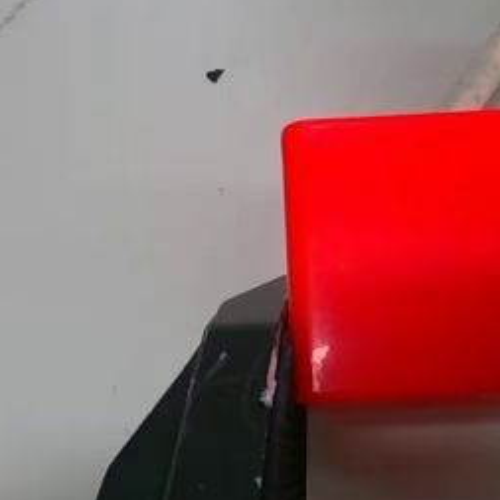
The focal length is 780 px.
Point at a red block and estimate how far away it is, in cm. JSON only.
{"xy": [429, 242], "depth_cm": 7.8}
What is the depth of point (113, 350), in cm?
9.9
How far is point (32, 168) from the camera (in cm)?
10.8
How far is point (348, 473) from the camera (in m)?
0.09
